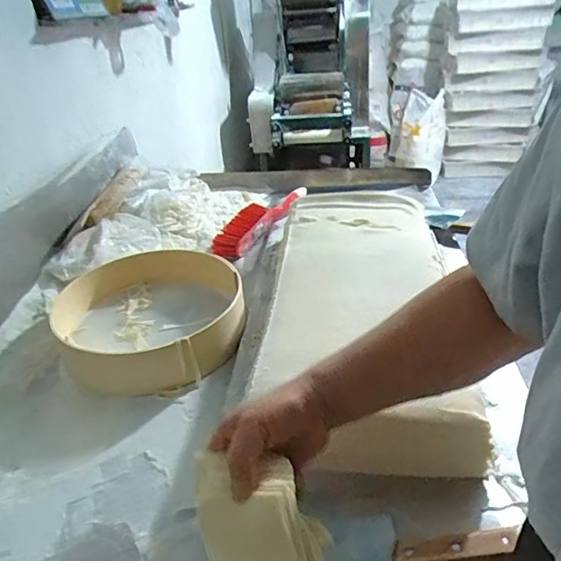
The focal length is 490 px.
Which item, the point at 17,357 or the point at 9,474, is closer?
the point at 9,474

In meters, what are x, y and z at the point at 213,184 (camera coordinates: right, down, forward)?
(-0.175, -0.249, 1.263)

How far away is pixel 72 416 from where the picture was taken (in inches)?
25.56

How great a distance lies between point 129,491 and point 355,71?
2258mm

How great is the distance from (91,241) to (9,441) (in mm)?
419

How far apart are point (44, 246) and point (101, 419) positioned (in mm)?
430

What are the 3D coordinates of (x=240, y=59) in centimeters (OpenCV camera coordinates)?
(-21.0, -115.4, 253.7)

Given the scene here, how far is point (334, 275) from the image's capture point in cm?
72.6

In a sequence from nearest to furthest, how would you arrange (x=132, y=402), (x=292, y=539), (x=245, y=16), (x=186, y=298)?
(x=292, y=539), (x=132, y=402), (x=186, y=298), (x=245, y=16)

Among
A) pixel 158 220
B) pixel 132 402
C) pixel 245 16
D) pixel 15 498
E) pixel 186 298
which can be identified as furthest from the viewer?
pixel 245 16

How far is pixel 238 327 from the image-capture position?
28.83 inches

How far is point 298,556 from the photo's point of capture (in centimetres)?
34.3

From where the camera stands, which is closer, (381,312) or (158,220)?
(381,312)

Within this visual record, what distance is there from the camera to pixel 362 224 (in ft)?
2.76

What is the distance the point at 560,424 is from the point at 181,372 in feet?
1.69

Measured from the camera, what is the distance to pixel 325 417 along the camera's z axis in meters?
0.40

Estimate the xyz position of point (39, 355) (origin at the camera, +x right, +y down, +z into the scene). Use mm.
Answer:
(-374, 116, 756)

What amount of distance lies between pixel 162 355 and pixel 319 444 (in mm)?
314

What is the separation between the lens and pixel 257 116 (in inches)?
86.71

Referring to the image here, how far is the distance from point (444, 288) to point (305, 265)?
348 mm

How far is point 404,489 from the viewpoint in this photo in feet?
1.69

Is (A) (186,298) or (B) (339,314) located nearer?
(B) (339,314)

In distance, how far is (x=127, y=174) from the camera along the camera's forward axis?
1.18 meters
